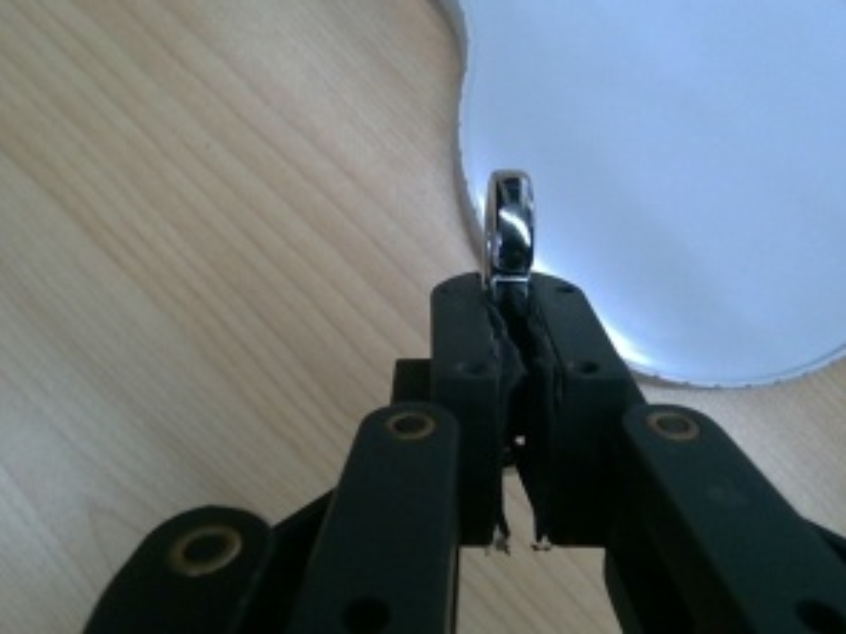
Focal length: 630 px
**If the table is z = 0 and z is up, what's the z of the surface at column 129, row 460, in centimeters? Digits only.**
0

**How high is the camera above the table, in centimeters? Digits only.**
21

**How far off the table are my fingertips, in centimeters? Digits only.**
10

